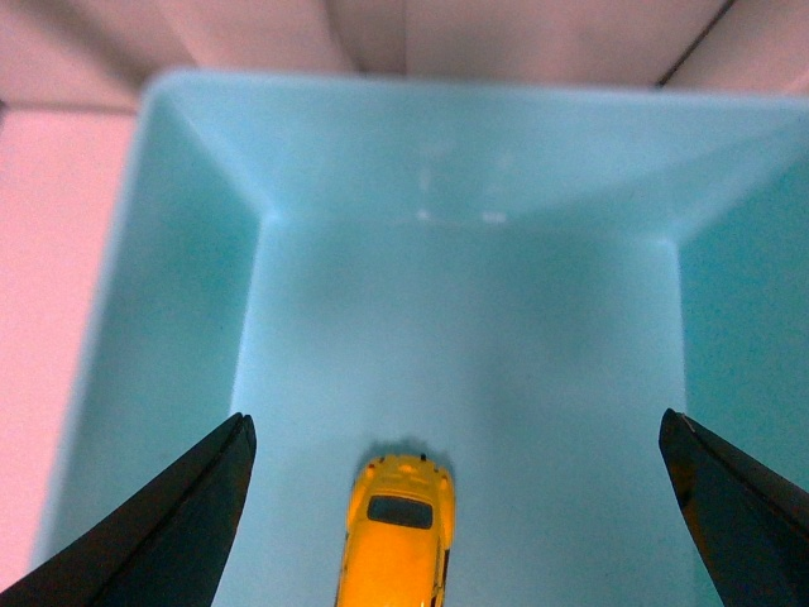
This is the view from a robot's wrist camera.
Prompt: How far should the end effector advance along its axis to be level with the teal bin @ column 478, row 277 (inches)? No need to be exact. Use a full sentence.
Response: In the gripper's forward direction, the gap from the tips to the teal bin @ column 478, row 277 measures 6 in.

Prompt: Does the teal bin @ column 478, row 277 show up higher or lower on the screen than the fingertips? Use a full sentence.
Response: In the image, the teal bin @ column 478, row 277 appears higher than the fingertips.

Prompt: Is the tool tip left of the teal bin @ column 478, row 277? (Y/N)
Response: Y

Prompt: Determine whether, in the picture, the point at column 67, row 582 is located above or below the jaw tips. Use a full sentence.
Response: The point at column 67, row 582 appears below the jaw tips in the picture.

